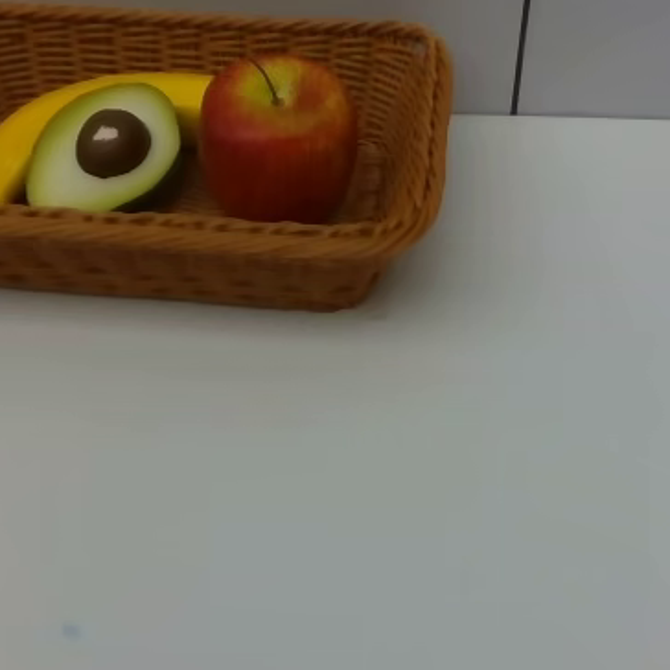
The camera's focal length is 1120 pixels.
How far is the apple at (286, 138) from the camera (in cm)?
56.0
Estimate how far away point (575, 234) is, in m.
0.623
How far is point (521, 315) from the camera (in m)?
0.577
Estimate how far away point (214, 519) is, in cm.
48.3
